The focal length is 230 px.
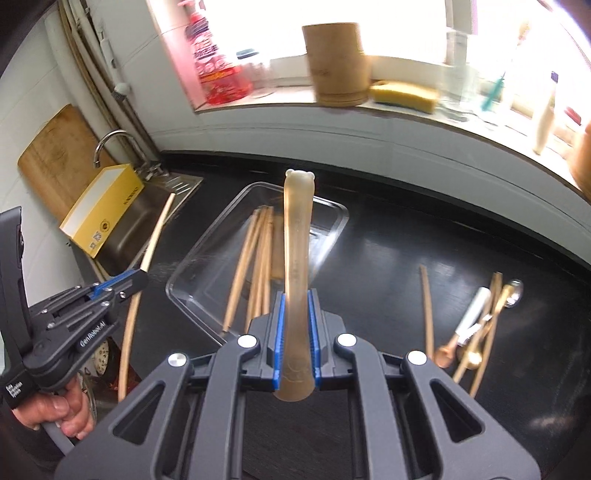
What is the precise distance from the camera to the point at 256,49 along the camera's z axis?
0.993ft

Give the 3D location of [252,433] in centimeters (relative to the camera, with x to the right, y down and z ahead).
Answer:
(-6.0, 25.8, 22.1)

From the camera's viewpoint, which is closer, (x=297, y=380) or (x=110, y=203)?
(x=297, y=380)

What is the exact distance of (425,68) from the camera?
0.228 metres

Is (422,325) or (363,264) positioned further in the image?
(363,264)

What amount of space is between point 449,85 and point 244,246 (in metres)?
0.437

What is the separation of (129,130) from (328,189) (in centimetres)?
77.6

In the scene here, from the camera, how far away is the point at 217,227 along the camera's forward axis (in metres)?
0.387

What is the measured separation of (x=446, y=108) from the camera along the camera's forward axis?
0.778 feet

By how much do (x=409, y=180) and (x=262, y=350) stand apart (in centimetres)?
38.0

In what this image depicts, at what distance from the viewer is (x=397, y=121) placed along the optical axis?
0.281 meters

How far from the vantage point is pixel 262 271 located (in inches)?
13.93

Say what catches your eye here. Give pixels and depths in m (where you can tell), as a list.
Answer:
- pale wooden spoon [297,236]: 0.136 m
- glass dish [332,221]
- counter [406,236]: 0.350 m

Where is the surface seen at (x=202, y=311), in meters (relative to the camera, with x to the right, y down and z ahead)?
(-0.156, 0.112, 0.339)

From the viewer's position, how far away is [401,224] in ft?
1.196

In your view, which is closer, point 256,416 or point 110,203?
point 256,416

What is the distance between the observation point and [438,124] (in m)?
0.246

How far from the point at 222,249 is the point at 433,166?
397mm
